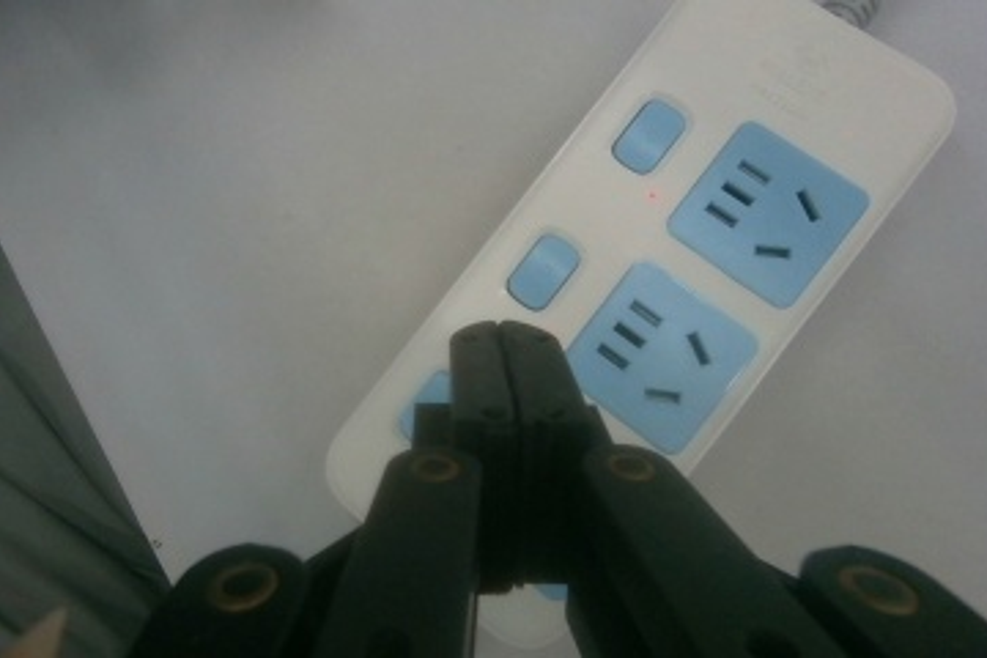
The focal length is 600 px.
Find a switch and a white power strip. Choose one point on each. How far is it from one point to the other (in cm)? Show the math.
Switch: at (544, 270), depth ~ 14.3 cm
White power strip: at (689, 289), depth ~ 13.8 cm
Gap across the image ~ 3.3 cm
Depth gap = 14.3 - 13.8 = 0.5 cm
Straight-line distance = sqrt(gap across the image**2 + depth gap**2) = sqrt(3.3**2 + 0.5**2) = 3.3 cm
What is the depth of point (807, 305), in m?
0.135
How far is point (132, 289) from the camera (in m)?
0.188
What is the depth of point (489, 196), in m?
0.177
